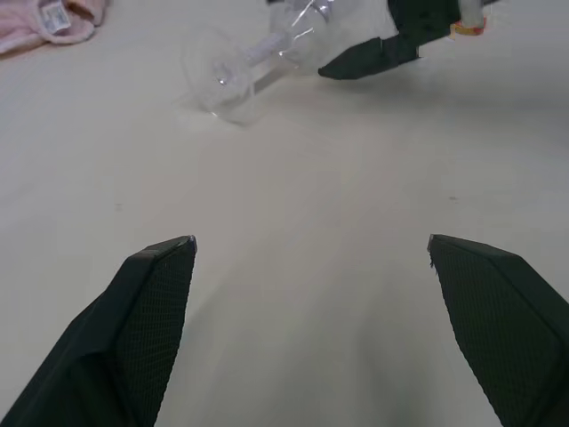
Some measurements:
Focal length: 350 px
* **extra depth of the spot at pixel column 316, row 14 over the spot at pixel column 503, row 300:** 8 inches.
* **the spot at pixel column 149, row 282 → the spot at pixel column 395, row 58 length:** 9 inches.
* **the spot at pixel column 328, row 300 depth (from camera):** 6 inches.
* **more distant: the spot at pixel column 149, row 282 or the spot at pixel column 453, row 318:** The spot at pixel column 453, row 318.
* **the spot at pixel column 230, row 305 depth estimate:** 6 inches.
* **depth of the spot at pixel column 395, row 58:** 9 inches.
